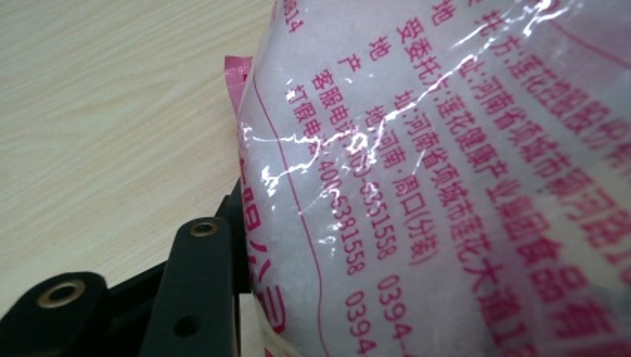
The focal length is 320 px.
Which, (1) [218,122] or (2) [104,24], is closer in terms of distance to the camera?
(1) [218,122]

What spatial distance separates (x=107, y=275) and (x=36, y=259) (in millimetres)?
36

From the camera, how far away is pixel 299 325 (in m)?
0.07

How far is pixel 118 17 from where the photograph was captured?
22.7 cm

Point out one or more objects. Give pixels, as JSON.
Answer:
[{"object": "packet", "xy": [445, 162]}]

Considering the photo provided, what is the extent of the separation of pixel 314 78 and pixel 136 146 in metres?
0.12

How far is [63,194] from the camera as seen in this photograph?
6.00 inches

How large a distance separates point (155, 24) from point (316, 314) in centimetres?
22.8

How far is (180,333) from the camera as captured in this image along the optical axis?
5.1 cm

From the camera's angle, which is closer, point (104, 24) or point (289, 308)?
point (289, 308)

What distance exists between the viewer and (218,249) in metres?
0.07

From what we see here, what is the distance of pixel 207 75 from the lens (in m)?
0.18

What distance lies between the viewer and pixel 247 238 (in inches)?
3.24

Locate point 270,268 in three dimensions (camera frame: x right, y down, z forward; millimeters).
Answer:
(-11, 21, 76)

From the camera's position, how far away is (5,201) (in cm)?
15.3

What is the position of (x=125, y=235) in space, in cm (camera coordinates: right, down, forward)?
(-8.1, 2.4, 13.8)

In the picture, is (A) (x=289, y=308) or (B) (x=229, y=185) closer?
(A) (x=289, y=308)

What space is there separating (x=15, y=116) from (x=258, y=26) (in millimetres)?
150
